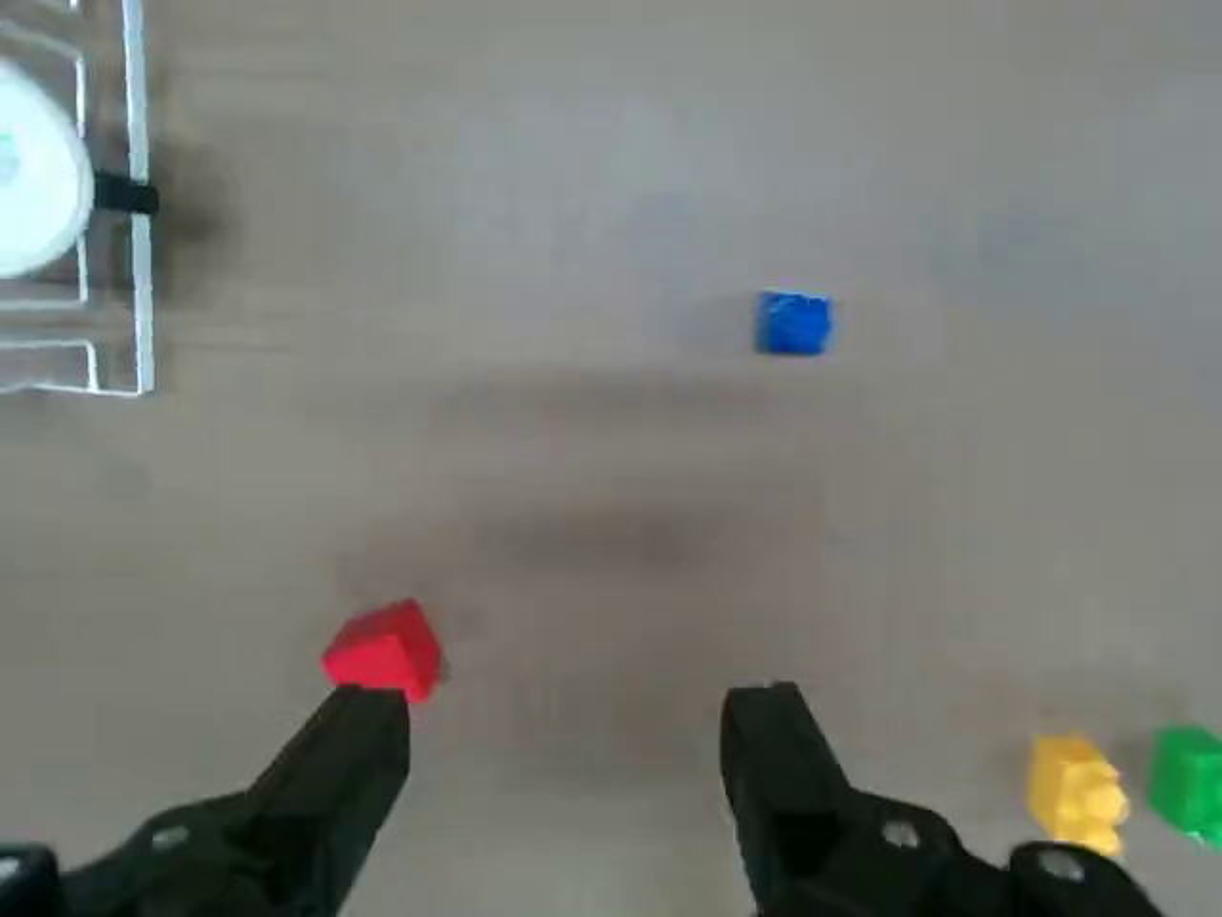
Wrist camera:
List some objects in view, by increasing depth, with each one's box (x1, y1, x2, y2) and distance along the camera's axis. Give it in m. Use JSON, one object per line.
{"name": "white round lid", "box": [0, 59, 94, 277], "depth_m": 0.304}
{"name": "blue cube", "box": [756, 290, 832, 355], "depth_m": 0.393}
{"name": "white wire rack", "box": [0, 0, 155, 397], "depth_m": 0.422}
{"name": "red block", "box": [323, 600, 441, 703], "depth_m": 0.424}
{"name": "yellow block", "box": [1027, 736, 1128, 856], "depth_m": 0.477}

